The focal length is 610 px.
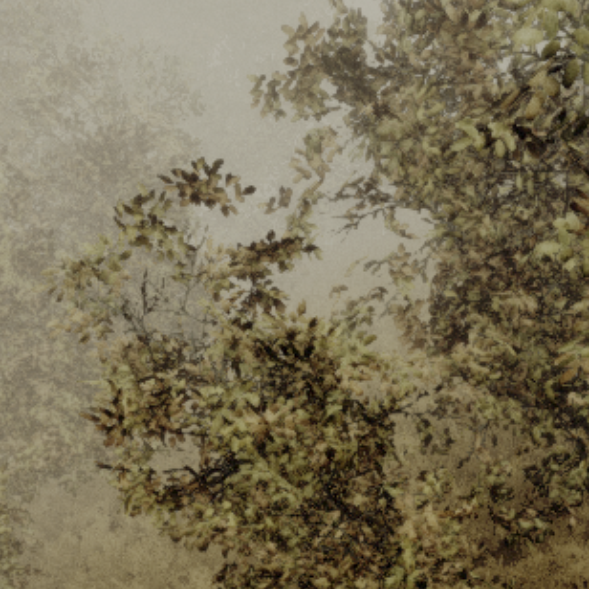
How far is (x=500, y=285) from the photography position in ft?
15.9

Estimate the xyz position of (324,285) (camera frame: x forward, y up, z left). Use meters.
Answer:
(20.27, 0.12, -0.99)

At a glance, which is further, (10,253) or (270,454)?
(10,253)

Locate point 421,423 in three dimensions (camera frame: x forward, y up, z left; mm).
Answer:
(5276, -1169, -1131)

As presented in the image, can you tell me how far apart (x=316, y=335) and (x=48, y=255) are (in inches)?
266

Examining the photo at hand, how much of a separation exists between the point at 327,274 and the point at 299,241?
18940mm

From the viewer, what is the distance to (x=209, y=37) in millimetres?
24206

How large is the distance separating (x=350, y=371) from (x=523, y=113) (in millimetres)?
2639

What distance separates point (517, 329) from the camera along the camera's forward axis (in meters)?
4.43

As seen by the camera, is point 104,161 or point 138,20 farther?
point 138,20

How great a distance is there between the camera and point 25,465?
7.72 metres

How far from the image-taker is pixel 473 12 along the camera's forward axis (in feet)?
14.1

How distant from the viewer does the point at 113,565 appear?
22.9 ft

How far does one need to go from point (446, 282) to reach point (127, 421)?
3.89m

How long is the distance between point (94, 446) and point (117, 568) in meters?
2.04

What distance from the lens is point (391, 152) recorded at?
15.2 ft

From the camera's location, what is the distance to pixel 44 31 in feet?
37.0

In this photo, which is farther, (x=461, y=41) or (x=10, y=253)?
(x=10, y=253)

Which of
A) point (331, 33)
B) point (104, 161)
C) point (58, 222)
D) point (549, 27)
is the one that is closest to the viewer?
point (549, 27)

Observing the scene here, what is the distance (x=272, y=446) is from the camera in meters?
2.84

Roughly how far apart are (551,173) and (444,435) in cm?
253

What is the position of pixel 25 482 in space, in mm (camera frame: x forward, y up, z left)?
(7864, -2525, 3545)

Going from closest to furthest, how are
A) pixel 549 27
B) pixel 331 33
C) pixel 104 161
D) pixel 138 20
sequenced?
pixel 549 27 → pixel 331 33 → pixel 104 161 → pixel 138 20
